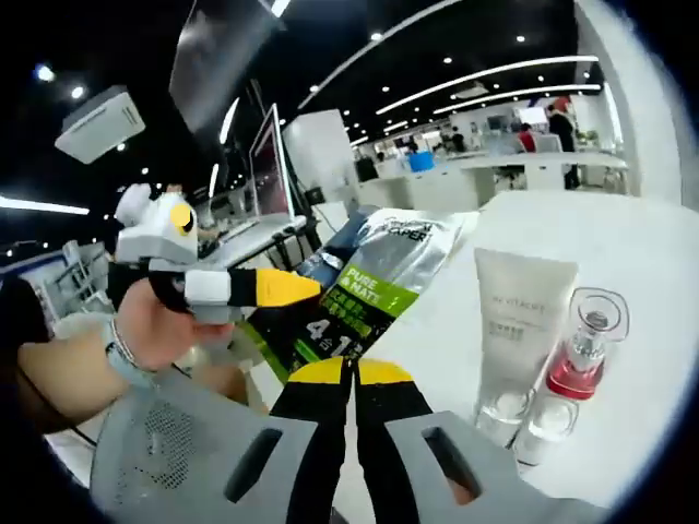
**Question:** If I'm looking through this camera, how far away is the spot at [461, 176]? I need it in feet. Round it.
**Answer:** approx. 7 feet

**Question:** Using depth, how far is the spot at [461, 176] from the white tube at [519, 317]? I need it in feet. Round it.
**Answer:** approx. 9 feet

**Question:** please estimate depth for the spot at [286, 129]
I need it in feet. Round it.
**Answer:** approx. 14 feet

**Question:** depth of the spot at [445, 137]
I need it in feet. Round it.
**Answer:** approx. 15 feet

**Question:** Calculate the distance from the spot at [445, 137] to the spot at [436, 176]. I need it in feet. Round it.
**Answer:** approx. 10 feet

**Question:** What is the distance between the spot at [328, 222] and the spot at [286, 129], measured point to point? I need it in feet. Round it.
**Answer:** approx. 11 feet

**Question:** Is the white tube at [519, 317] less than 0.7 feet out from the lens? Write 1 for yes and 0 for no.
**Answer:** 1

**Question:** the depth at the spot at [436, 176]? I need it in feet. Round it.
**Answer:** approx. 8 feet

